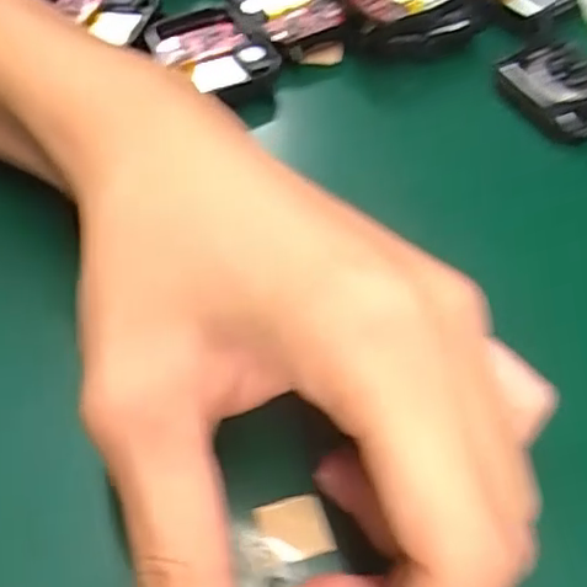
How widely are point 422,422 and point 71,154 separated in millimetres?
110

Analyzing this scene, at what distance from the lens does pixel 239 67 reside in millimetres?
270

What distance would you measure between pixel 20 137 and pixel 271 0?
0.130m

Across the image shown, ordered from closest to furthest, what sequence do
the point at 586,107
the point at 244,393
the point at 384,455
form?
the point at 384,455 < the point at 244,393 < the point at 586,107

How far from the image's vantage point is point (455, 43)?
0.940 ft

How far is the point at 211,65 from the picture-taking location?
0.901ft

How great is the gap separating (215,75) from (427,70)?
0.081 m

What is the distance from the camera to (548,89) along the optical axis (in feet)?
0.886

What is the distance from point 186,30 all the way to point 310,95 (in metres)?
0.051

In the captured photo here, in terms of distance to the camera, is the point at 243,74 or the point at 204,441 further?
the point at 243,74

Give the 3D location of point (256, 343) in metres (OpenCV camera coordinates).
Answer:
(-0.007, 0.010, 0.151)

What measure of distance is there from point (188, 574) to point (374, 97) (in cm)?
20.5

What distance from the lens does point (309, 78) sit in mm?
286

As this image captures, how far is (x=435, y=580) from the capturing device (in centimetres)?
13.2

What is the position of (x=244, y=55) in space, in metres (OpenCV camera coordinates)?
(-0.017, -0.084, 0.274)

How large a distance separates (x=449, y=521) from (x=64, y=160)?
12.5 cm

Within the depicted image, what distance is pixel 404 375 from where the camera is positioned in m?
0.134

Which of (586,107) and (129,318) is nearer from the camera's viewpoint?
(129,318)

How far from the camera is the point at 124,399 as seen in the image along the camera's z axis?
15.4cm

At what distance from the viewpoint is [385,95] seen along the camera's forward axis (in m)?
0.295

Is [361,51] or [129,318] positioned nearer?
[129,318]

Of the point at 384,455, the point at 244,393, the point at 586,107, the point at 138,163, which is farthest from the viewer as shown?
the point at 586,107

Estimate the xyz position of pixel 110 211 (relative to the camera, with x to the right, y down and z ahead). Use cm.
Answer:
(-4.3, -1.9, 18.0)
